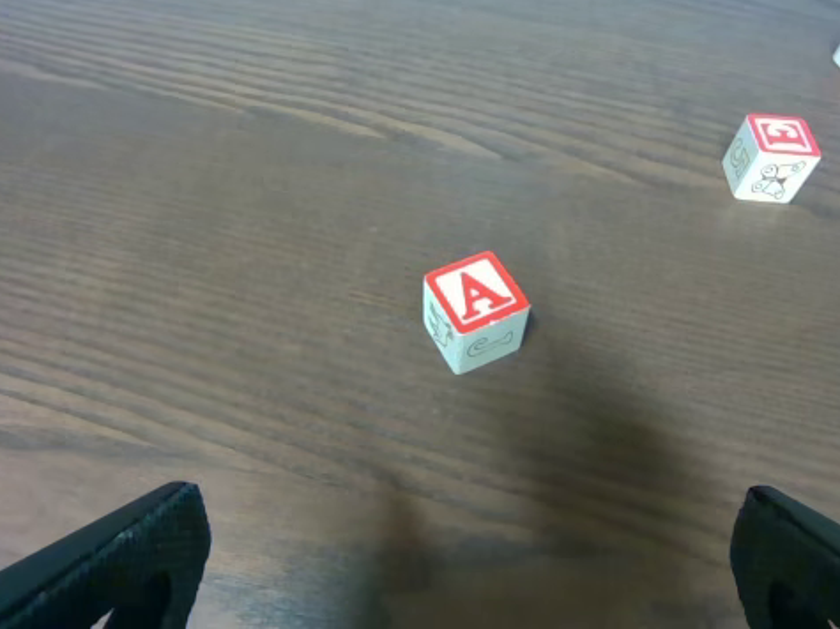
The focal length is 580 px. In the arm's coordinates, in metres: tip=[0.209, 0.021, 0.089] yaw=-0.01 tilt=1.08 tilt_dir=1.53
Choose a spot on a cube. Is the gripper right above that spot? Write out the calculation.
Cube: at (474, 303)
Spot straight below the gripper: (438, 610)
Gap right in the image ≈ 0.008 m
Gap up in the image ≈ 0.095 m
Image right, in the arm's axes = (cos(yaw), sin(yaw)) = (cos(-0.01), sin(-0.01)) = (1.000, -0.010)
Image up, in the arm's axes = (-sin(yaw), cos(yaw)) = (0.010, 1.000)
Move = gap right × image right + gap up × image up = 0.008 × (1.000, -0.010) + 0.095 × (0.010, 1.000) = (0.009, 0.095) m
Target = tip + move = (0.209, 0.021) + (0.009, 0.095) = (0.218, 0.116) m
Distance to move = √(0.009² + 0.095²) = 0.095 m
Lined up (within 0.02 m)? 0.095 ≥ 0.02, so no
